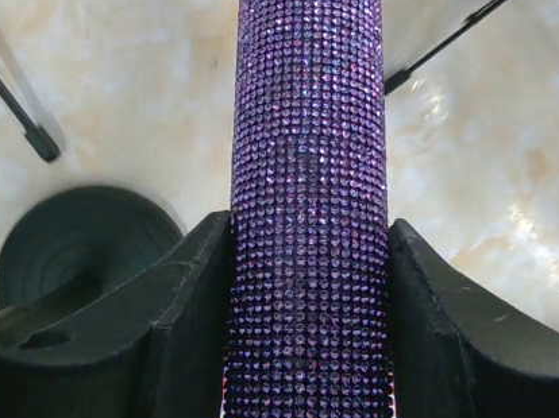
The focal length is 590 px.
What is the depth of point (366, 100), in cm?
13.3
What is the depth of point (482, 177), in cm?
35.4
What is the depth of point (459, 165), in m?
0.353
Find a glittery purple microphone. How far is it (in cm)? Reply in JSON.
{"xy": [311, 171], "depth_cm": 12.3}
